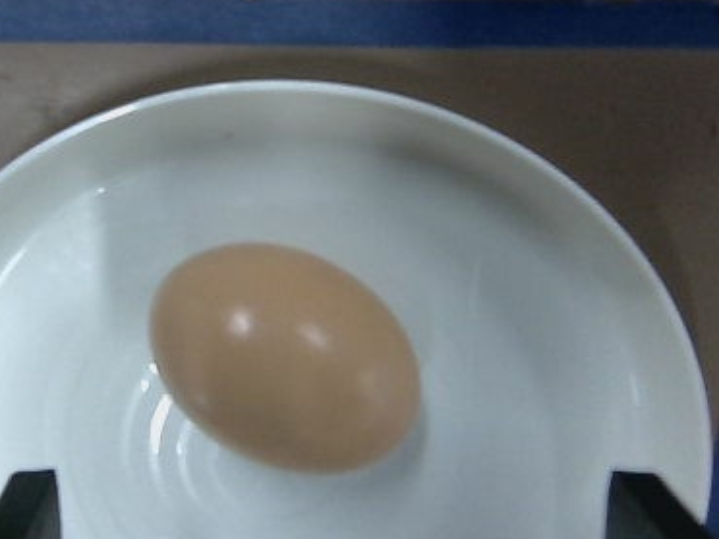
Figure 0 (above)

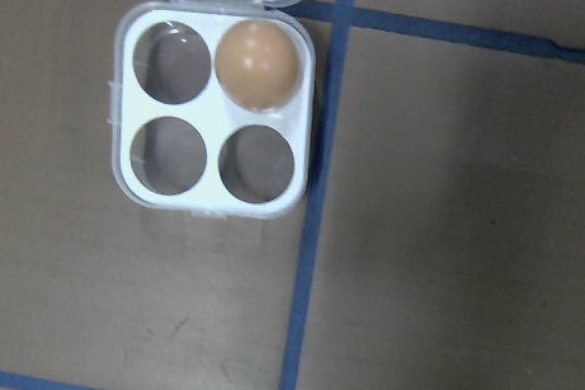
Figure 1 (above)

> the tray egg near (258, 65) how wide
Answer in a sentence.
The real-world width of the tray egg near (258, 65) is close to 4.0 centimetres.
